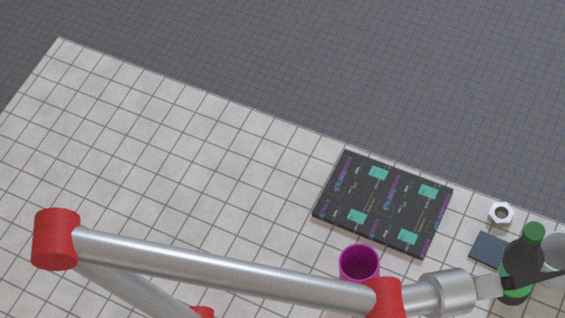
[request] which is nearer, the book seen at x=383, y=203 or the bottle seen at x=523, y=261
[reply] the bottle
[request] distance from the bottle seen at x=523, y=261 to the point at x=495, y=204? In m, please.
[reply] 0.22 m
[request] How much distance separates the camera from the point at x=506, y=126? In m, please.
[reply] 2.22 m
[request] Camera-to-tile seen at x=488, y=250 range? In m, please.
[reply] 1.39 m
